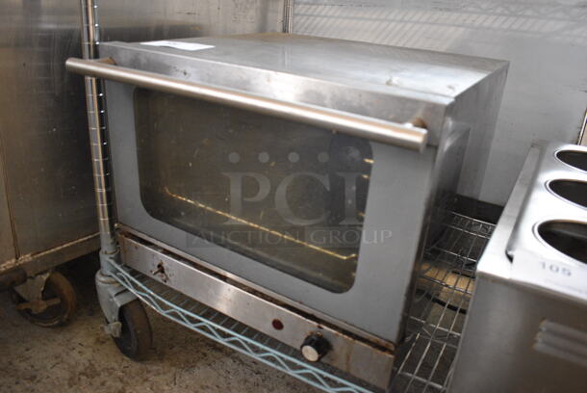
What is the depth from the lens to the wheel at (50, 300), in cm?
88.4
